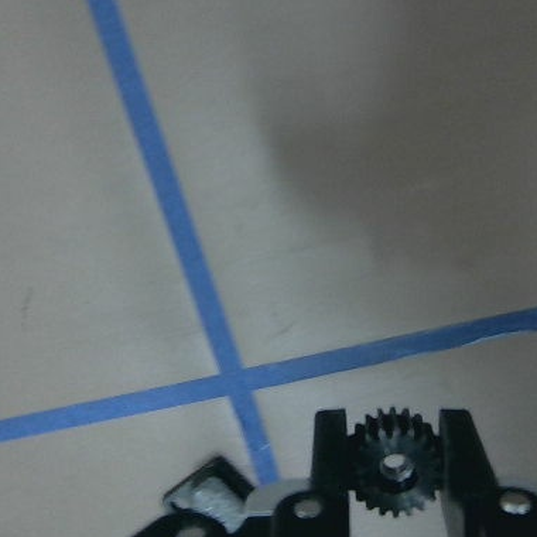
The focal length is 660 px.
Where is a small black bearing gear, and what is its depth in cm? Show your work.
Pixel: (396, 447)
Edges: (392, 407), (401, 510)
Apparent span = sqrt((401 - 392)^2 + (510 - 407)^2) = 103 px
Physical span ≈ 2.3 cm
Depth = focal length * physical span / apparent span = 660 * 2.3 / 103 = 14.7 cm
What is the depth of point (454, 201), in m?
0.256
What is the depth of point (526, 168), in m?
0.253
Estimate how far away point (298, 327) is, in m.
0.270
